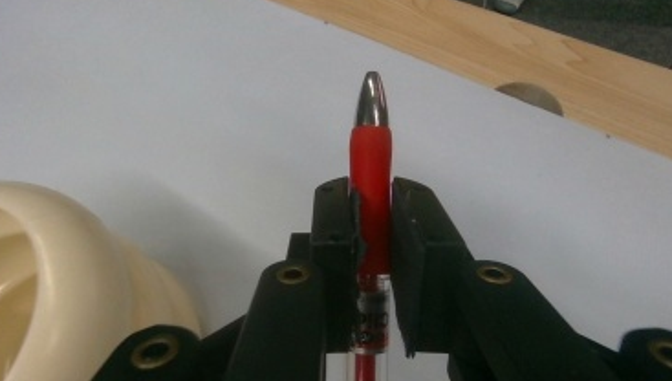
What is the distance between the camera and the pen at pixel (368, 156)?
3.8 in
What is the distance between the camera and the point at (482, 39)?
12.2 in
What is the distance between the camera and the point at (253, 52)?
11.2 in
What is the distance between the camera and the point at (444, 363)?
7.1 in
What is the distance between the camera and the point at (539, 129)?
9.5 in
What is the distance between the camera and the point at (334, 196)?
3.8 in
